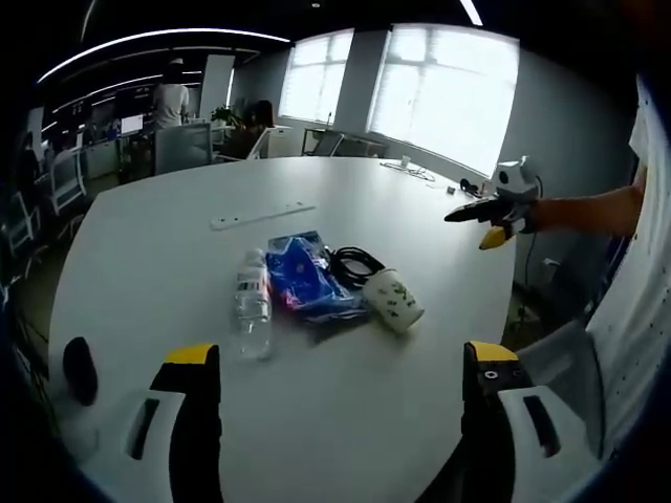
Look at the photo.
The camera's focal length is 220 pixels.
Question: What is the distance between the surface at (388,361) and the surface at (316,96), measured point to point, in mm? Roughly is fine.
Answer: around 4127 millimeters

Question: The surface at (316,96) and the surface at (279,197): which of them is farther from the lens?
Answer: the surface at (316,96)

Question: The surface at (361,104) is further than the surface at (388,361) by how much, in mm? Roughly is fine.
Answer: around 2353 millimeters

